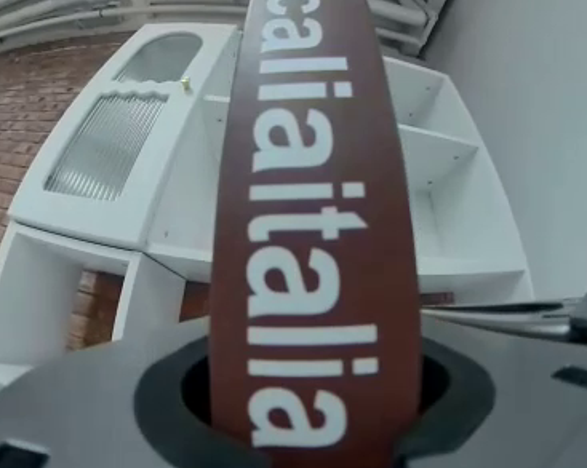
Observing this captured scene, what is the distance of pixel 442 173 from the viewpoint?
60.8 centimetres

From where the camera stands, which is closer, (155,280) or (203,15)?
(155,280)

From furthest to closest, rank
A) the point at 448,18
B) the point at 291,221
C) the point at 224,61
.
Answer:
the point at 448,18 > the point at 224,61 > the point at 291,221

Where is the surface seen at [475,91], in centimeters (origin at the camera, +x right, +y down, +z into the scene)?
(84.1, -61.9, 80.2)

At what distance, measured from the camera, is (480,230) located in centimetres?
50.4

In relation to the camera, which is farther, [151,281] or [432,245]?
[432,245]

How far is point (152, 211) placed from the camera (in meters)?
0.330

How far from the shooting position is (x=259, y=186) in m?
0.064

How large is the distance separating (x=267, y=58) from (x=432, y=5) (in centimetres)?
160.6

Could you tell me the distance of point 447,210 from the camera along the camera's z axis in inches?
24.65

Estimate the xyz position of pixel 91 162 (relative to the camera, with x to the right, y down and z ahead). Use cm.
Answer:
(-35.5, -10.9, 34.3)

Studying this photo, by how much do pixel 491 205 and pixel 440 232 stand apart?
0.660 feet

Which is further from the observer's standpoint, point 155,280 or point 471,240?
point 471,240

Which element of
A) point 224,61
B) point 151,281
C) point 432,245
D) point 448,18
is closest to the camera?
point 151,281

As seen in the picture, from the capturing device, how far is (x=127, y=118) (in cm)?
38.2

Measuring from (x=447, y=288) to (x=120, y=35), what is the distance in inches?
77.18

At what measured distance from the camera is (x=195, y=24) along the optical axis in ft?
1.677

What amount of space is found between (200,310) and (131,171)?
0.375 metres

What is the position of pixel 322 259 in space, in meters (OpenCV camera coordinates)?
(0.007, 0.006, 0.060)

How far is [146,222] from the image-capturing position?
320 millimetres

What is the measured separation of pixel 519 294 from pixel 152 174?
72.8 centimetres

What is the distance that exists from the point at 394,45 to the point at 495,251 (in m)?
1.362

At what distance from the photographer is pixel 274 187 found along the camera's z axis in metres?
0.063
